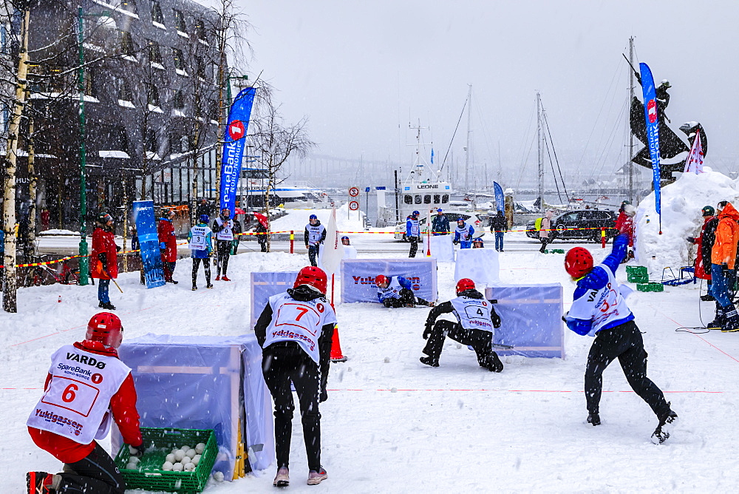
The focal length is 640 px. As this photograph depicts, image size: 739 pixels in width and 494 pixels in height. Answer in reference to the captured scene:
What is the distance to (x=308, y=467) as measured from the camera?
16.3 ft

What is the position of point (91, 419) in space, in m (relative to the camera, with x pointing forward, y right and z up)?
(3.90, -1.70, -1.05)

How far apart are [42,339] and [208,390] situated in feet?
22.2

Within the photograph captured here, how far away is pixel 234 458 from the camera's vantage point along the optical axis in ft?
15.6

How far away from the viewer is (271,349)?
15.6 ft

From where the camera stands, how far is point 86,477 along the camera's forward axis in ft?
12.8

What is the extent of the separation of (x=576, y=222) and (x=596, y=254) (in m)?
8.79

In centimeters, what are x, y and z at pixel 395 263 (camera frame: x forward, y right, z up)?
(1374, 56, -36)

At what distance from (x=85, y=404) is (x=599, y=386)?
14.9ft

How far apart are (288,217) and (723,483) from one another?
42488mm

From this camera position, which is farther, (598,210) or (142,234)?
(598,210)

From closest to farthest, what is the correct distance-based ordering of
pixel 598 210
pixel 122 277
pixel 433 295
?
pixel 433 295, pixel 122 277, pixel 598 210

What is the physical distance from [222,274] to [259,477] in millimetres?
13728

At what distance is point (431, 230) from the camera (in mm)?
29203

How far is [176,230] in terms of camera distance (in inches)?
1352

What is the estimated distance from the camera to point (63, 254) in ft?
76.6

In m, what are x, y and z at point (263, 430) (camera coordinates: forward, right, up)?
(5.05, -0.84, -1.44)

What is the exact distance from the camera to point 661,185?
22.0 meters

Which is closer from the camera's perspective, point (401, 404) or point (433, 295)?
point (401, 404)

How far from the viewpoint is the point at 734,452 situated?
17.4 ft

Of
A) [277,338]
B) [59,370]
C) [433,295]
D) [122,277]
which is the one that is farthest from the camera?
[122,277]

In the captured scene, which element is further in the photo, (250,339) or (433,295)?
(433,295)

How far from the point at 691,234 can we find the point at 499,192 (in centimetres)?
1743
